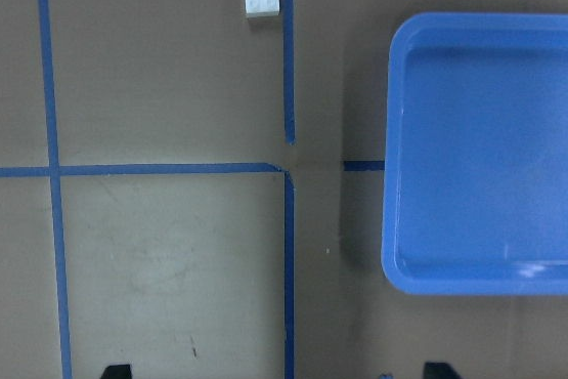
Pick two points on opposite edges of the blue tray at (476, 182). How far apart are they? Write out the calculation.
Physical span ≈ 25.9 cm
Edges: (474, 13), (474, 293)
Apparent span = 293 - 13 = 280 px
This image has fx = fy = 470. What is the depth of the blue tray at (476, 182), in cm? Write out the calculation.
Depth = focal length × physical span / apparent span = 470 × 25.9 / 280 = 43.5 cm
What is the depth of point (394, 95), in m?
0.427
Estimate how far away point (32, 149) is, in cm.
47.0
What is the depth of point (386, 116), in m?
0.468
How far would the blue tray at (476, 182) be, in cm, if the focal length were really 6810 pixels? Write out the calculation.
Depth = focal length × physical span / apparent span = 6810 × 25.9 / 280 = 629.9 cm
